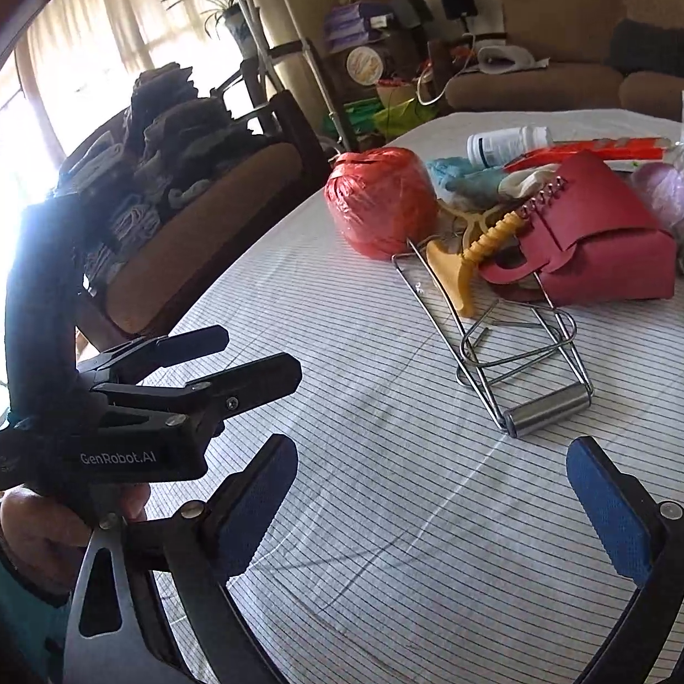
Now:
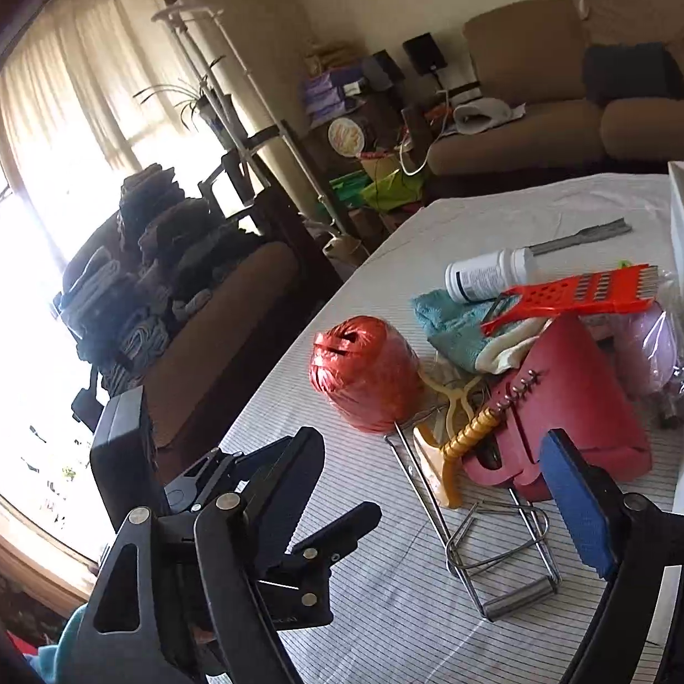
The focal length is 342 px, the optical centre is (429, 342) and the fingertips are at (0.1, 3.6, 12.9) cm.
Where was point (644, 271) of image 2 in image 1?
[658, 140]
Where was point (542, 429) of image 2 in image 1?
[570, 225]
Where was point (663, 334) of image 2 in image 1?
[678, 180]
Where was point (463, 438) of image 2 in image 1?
[485, 239]
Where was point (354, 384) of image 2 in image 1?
[376, 185]
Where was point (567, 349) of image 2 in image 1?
[591, 170]
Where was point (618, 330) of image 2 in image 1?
[634, 180]
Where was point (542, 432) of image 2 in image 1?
[570, 227]
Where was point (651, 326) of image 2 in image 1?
[665, 175]
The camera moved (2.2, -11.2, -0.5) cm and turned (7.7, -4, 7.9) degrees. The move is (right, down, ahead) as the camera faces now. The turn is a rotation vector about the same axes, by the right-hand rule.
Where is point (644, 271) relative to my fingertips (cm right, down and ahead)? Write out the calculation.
In image 1: (658, 140)
Lens distortion: too large to triangulate
Depth by eye ≈ 21.1 cm
Right of the camera ≈ 15.7 cm
Down from the camera ≈ -5.2 cm
From the fingertips = (right, down, depth) - fingertips = (15.7, -5.2, 21.1) - (0.1, 3.6, 12.9) = (15.6, -8.8, 8.2) cm
Would the fingertips close on that exact spot? no
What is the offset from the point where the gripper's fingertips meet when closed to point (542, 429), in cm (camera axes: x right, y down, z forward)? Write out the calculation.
In image 1: (570, 225)
Lens distortion: too large to triangulate
Depth by eye ≈ 19.2 cm
Right of the camera ≈ 6.7 cm
Down from the camera ≈ 5.2 cm
From the fingertips = (right, down, depth) - fingertips = (6.7, 5.2, 19.2) - (0.1, 3.6, 12.9) = (6.6, 1.6, 6.3) cm
Would the fingertips close on that exact spot? no
